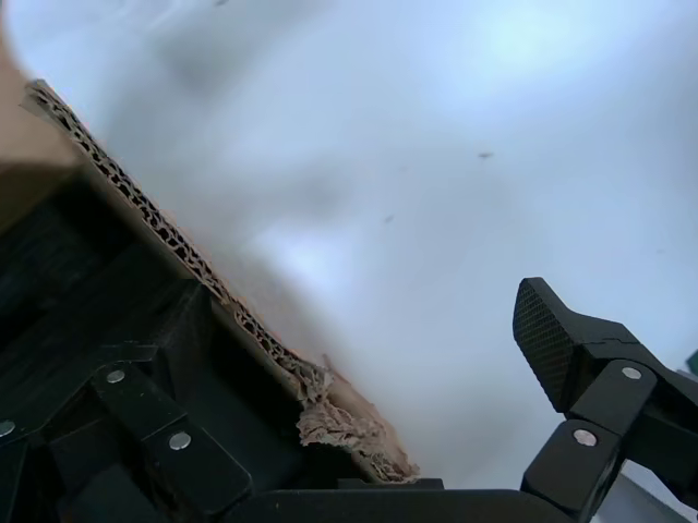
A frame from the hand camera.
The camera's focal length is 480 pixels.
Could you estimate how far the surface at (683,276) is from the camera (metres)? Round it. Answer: 0.46m
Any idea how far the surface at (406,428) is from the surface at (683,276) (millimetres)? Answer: 298mm
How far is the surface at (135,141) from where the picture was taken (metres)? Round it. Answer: 0.27m
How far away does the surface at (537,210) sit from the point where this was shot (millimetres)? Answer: 378mm
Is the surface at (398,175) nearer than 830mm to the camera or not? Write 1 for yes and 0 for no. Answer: 1
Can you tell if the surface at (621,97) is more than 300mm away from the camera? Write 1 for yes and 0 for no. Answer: 1
